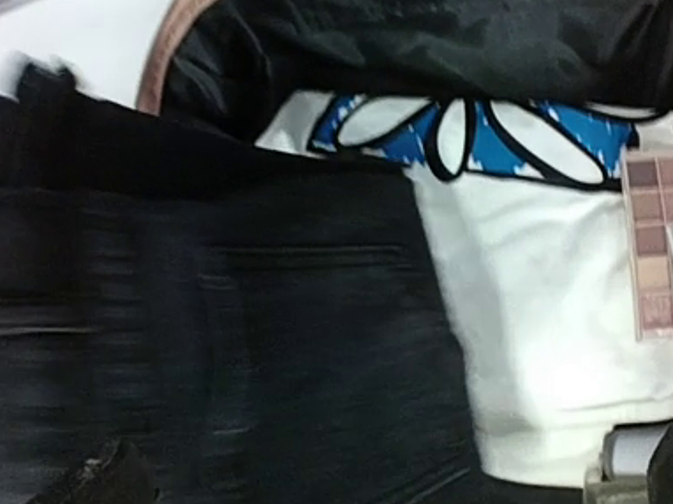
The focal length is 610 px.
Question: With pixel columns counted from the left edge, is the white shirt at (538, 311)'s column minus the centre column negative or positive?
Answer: Positive

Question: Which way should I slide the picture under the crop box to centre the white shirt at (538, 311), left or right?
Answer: Left

